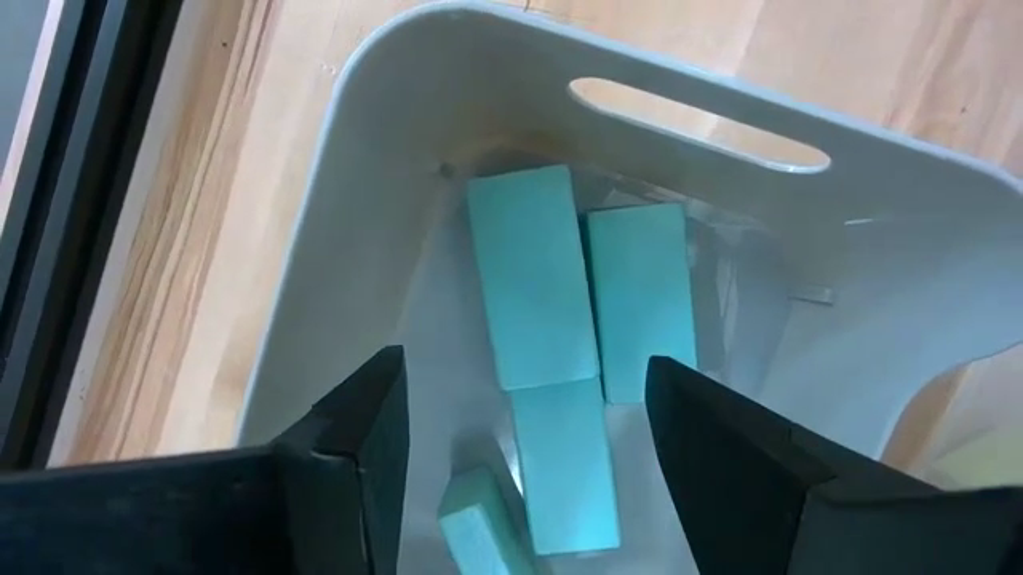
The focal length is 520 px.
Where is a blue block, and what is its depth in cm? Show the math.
Position in the image: (523, 218)
Edge pixels: (516, 173), (549, 382)
Apparent span = √((549 − 516)² + (382 − 173)²) = 212 px
Actual span ≈ 5.9 cm
Depth = focal length × actual span ÷ apparent span = 520 × 5.9 ÷ 212 = 14.5 cm
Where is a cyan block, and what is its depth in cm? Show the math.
Position in the image: (555, 409)
Edge pixels: (522, 475), (609, 462)
Apparent span = √((609 − 522)² + (475 − 462)²) = 88 px
Actual span ≈ 2.8 cm
Depth = focal length × actual span ÷ apparent span = 520 × 2.8 ÷ 88 = 16.5 cm
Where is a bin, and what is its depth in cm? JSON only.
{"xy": [892, 224], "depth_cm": 11.8}
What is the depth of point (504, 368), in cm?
14.8
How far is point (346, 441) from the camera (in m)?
0.063
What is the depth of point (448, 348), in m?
0.177
